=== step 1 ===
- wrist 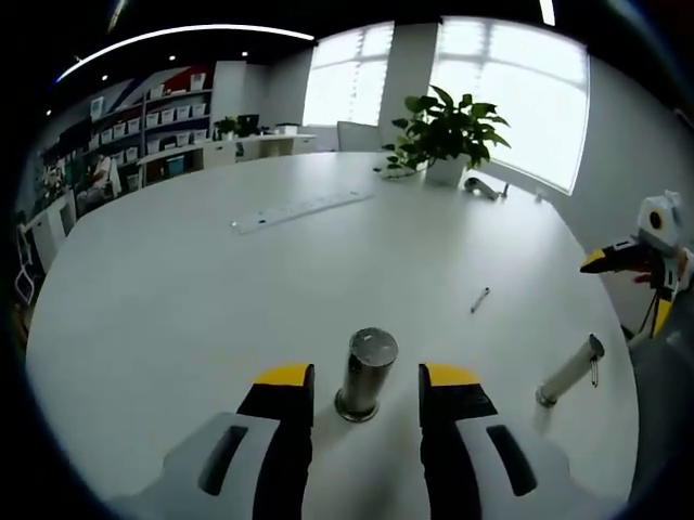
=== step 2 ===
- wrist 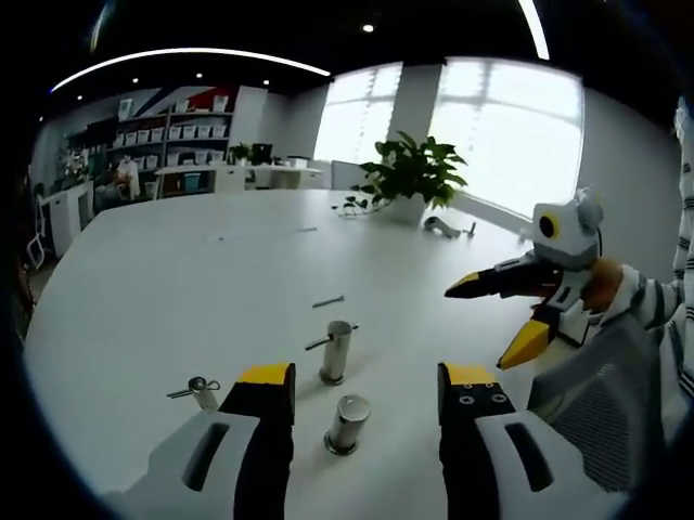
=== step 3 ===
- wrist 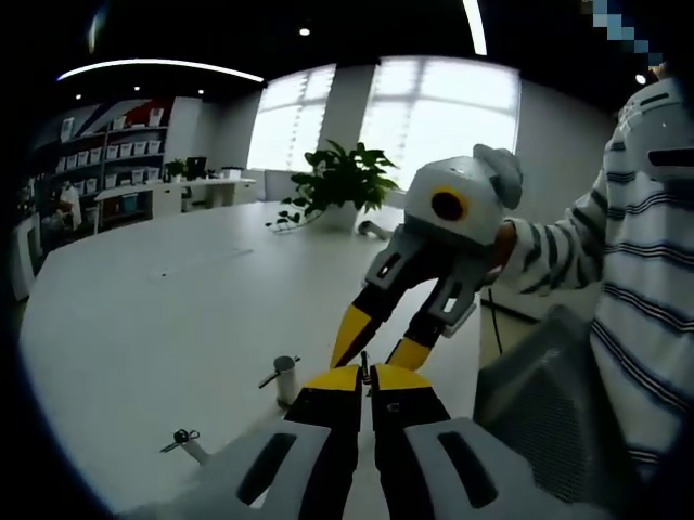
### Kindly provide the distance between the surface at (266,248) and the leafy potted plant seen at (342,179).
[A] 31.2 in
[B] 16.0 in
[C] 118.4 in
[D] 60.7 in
[B] 16.0 in

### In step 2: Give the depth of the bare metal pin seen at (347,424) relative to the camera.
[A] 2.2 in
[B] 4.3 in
[B] 4.3 in

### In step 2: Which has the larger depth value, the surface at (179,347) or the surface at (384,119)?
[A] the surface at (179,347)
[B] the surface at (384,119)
[B] the surface at (384,119)

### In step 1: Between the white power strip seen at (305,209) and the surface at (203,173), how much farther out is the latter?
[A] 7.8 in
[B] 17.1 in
[A] 7.8 in

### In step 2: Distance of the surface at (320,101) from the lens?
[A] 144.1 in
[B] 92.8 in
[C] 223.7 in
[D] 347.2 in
[A] 144.1 in

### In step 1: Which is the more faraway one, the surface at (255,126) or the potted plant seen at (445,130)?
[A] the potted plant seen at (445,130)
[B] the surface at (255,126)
[B] the surface at (255,126)

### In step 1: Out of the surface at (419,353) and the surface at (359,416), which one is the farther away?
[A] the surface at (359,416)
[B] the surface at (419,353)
[B] the surface at (419,353)

